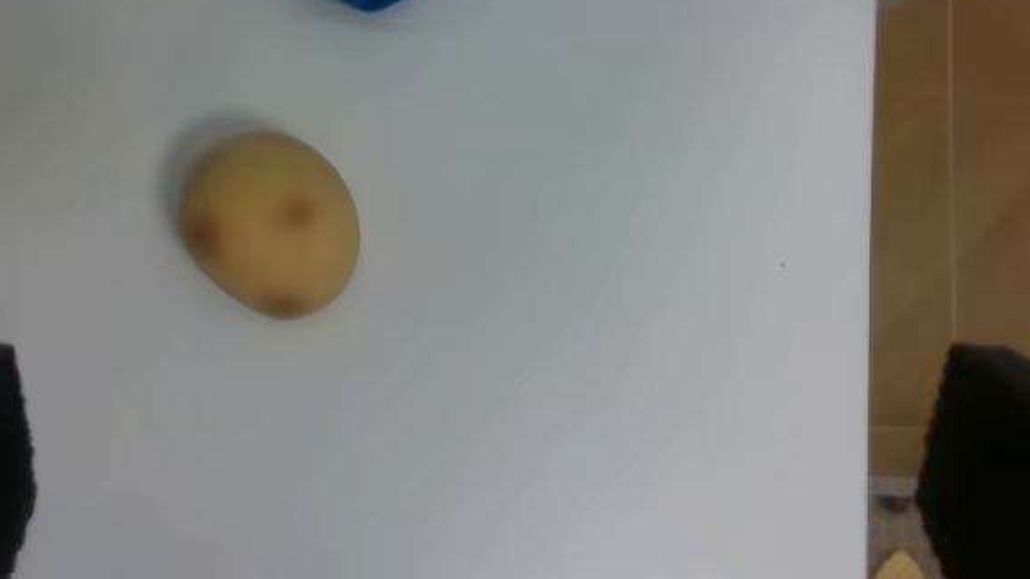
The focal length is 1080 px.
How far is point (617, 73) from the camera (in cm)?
49.9
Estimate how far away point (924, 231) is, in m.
1.65
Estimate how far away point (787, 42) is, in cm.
51.9
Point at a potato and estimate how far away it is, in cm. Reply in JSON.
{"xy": [269, 226], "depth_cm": 40.2}
